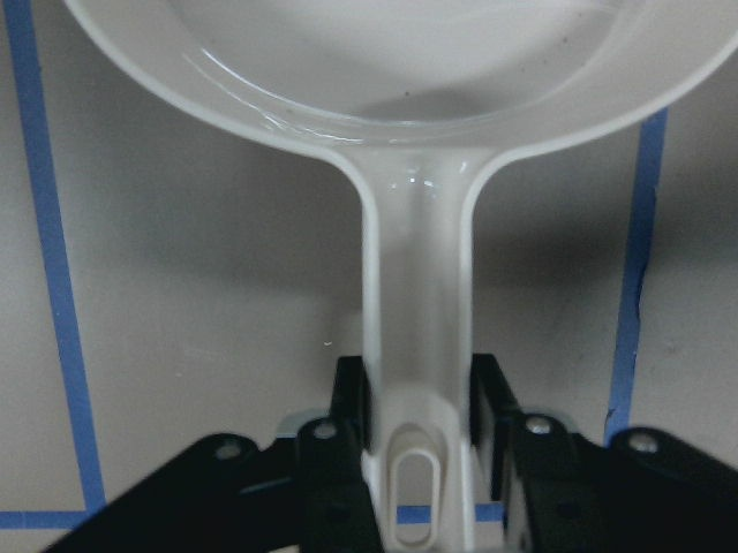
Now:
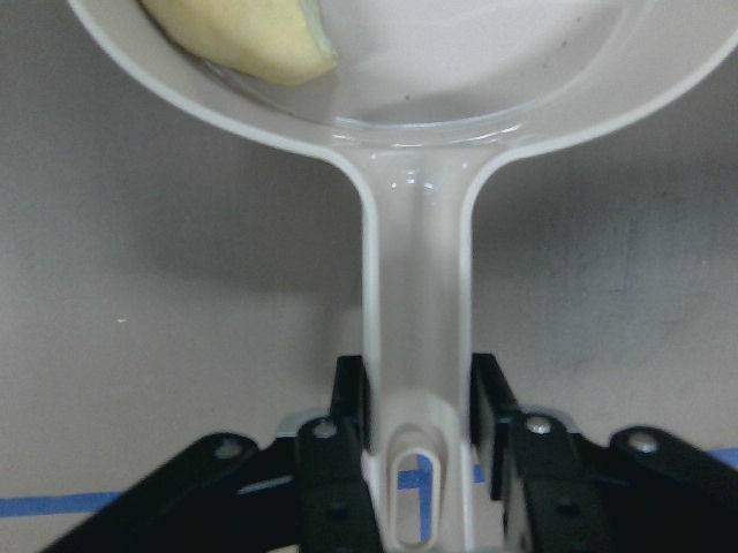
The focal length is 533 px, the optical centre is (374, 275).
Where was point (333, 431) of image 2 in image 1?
on the gripper
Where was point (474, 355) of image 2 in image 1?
on the gripper
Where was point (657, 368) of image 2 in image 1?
out of view
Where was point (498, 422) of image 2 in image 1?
on the gripper
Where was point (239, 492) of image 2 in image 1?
on the gripper
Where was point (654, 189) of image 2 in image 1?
out of view
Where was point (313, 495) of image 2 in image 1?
on the gripper
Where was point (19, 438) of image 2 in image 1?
hidden
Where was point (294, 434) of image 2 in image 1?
on the gripper
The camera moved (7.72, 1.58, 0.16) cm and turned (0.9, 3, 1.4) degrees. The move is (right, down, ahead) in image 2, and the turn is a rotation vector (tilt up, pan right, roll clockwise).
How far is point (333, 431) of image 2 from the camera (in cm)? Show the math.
Match in image 1: it moves with the camera, so can't triangulate
Depth: about 10.6 cm
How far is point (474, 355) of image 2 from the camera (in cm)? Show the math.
Match in image 1: it moves with the camera, so can't triangulate
Depth: about 14.6 cm
